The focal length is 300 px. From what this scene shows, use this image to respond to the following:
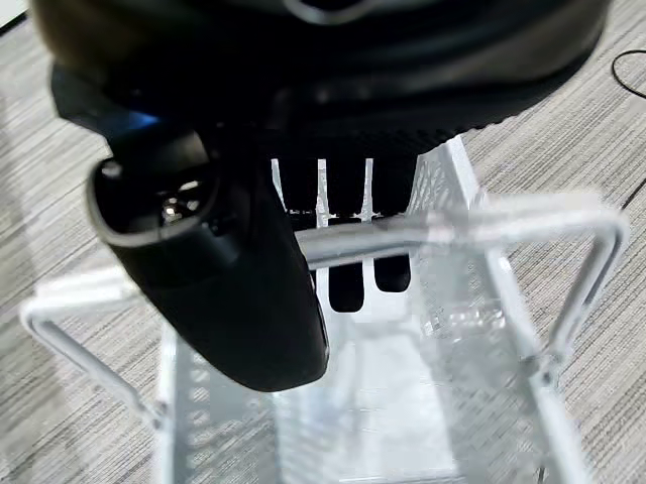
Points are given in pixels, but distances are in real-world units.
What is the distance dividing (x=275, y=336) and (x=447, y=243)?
61mm

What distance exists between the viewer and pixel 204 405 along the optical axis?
247 millimetres

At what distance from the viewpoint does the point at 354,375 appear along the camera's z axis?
15.06 inches

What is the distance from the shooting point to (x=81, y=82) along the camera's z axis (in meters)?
0.05

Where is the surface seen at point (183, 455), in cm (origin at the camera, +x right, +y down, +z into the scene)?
(-9.8, 14.4, 21.6)

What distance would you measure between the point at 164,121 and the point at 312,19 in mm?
31

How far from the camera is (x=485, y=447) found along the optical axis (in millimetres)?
314

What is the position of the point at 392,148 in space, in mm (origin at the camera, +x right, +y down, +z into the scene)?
(17, -25, 75)

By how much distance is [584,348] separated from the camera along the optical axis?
535 millimetres

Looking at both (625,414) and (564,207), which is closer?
(564,207)

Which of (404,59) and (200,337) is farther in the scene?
(200,337)

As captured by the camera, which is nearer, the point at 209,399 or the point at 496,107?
the point at 496,107

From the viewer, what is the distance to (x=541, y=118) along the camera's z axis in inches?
30.51

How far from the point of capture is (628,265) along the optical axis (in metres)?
0.57

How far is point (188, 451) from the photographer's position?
8.74 inches

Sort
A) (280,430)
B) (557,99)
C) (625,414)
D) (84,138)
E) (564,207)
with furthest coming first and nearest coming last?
(84,138) → (557,99) → (625,414) → (280,430) → (564,207)

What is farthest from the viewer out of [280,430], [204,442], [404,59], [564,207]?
[280,430]

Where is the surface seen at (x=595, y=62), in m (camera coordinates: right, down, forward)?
(0.731, -0.506, 0.812)

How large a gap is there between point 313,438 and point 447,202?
0.30 metres

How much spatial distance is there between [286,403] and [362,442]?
0.404ft

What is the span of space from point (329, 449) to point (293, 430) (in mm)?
69

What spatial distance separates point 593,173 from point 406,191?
0.82m

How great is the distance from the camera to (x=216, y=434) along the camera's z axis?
257 millimetres
